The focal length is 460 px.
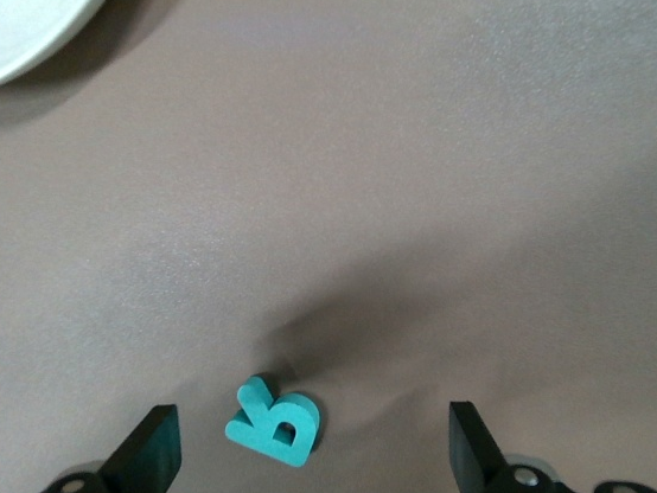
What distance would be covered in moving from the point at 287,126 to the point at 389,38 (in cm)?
4.7

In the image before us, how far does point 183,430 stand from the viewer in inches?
7.67

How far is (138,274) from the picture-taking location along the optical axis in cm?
18.6

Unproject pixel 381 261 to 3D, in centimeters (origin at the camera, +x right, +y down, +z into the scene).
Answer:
(2.0, 0.5, 16.9)

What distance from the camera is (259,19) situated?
0.532 ft

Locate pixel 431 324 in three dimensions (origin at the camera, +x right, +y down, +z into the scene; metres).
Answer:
(0.038, 0.029, 0.170)

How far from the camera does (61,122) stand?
18.1 centimetres

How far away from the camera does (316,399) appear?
0.182 meters

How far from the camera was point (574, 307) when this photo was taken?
0.160 metres

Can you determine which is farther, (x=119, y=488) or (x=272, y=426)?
(x=272, y=426)

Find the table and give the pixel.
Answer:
(461, 170)

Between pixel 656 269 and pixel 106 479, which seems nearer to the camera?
pixel 106 479

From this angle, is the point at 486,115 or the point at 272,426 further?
the point at 272,426

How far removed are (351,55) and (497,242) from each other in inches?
3.28

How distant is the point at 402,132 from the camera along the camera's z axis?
160 mm

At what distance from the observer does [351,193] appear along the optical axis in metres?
0.166

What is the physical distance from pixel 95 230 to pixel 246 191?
6.5 cm
